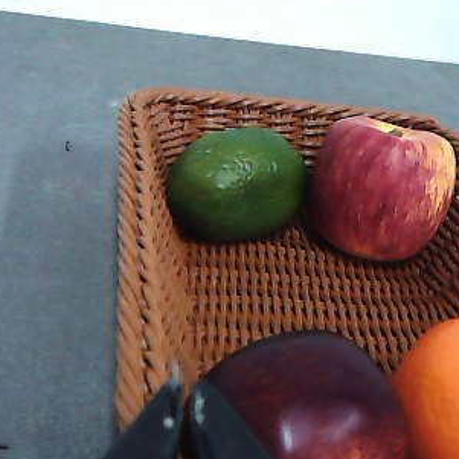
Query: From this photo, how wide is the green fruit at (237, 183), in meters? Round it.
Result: 0.07m
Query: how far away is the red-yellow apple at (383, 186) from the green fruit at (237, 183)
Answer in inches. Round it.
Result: 3in
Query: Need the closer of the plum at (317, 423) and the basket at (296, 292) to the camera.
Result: The plum
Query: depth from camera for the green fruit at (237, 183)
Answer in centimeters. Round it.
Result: 34cm
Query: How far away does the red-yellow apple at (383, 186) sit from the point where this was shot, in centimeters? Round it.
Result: 33cm
